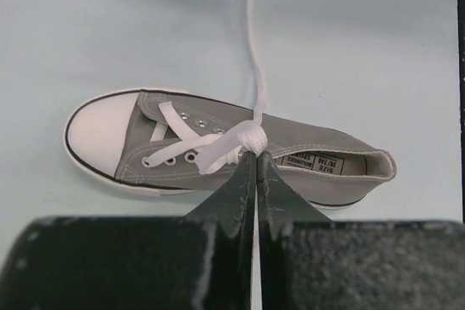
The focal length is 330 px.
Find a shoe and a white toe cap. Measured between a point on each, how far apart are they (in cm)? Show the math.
Shoe: pixel (136, 140), depth ≈ 25.8 cm
White toe cap: pixel (97, 128), depth ≈ 26.2 cm
Difference in the image plane ≈ 3.4 cm
Depth difference = 26.2 − 25.8 = 0.4 cm
Straight-line distance = √(difference in the image plane² + depth difference²) = √(3.4² + 0.4²) = 3.4 cm
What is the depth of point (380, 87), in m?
0.33
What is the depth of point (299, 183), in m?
0.25
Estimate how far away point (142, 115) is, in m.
0.27
